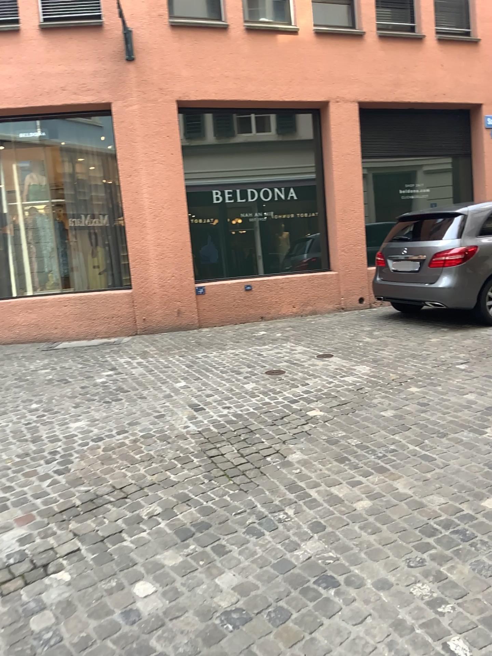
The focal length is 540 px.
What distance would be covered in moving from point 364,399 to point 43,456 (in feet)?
7.89

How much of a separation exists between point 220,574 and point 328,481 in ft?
3.16

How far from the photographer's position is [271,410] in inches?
169

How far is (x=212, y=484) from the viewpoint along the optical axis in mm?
3127

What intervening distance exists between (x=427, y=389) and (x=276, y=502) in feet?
6.66

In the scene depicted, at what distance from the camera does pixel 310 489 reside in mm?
3000

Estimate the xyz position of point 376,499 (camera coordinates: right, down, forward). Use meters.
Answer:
(0.68, 0.93, 2.83)

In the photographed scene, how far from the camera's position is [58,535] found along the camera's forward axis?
2678 mm

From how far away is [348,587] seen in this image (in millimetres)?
2199

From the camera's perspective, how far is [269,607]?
2104 mm

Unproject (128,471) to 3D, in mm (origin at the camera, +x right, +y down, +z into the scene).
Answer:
(-712, 920, 3326)

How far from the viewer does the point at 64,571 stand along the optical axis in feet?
7.87

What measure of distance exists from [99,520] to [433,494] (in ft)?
5.65

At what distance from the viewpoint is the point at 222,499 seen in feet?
9.66

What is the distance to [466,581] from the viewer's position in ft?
7.14

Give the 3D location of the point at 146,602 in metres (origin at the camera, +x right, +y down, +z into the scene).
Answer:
(-0.39, 1.12, 2.17)
